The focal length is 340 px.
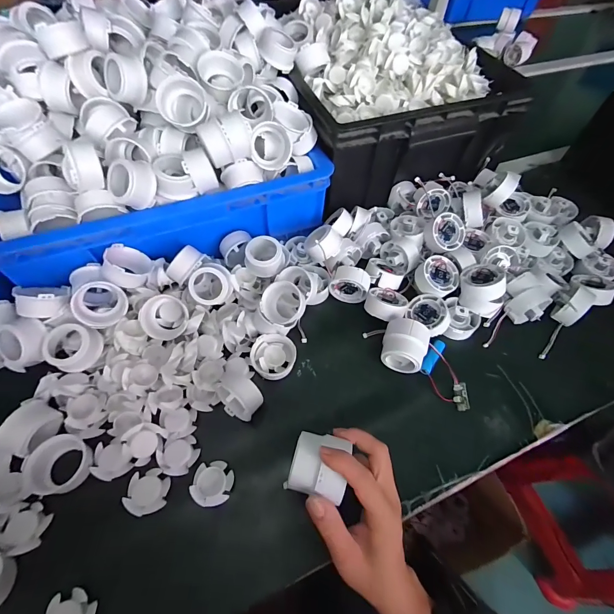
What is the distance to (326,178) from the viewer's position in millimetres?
452

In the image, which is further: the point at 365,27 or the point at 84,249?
the point at 365,27

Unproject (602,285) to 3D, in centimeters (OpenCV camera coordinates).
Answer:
(41.7, -3.1, 45.7)

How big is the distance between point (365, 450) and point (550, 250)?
1.390ft

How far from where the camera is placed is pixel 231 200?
1.392ft

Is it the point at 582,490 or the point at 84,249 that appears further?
the point at 582,490

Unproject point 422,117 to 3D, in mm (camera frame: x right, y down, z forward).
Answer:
(157, -255, 448)

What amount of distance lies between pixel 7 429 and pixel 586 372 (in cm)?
65.9

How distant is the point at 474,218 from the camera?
1.625 feet

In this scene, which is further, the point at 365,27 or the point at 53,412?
the point at 365,27

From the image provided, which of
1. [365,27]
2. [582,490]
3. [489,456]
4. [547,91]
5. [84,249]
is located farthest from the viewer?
[547,91]

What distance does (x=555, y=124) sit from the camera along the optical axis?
1.283 metres

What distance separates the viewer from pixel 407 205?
1.803ft

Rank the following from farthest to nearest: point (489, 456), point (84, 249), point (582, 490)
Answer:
point (582, 490), point (84, 249), point (489, 456)

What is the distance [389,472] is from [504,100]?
52.2 cm

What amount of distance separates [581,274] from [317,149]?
43.4 cm

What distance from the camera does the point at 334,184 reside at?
21.04 inches

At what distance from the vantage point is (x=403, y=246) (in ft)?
1.551

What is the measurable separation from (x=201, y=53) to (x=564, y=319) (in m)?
0.577

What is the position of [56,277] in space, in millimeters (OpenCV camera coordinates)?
(-297, -36, 422)

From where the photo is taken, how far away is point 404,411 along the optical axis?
1.343 ft

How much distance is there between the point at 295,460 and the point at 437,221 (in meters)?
0.363

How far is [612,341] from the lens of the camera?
44.2 centimetres
